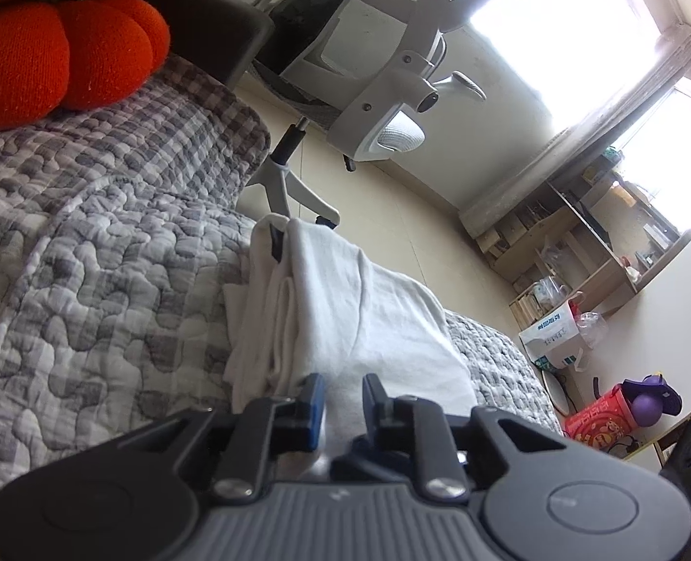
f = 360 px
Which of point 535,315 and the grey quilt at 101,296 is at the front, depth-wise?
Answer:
grey quilt at 101,296
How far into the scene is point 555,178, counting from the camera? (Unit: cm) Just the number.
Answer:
218.0
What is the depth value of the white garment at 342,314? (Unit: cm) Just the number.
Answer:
17.8
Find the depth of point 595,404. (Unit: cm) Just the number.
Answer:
140.7
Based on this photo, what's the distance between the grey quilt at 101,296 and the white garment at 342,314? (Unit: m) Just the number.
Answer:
0.127
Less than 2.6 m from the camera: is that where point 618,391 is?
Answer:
yes
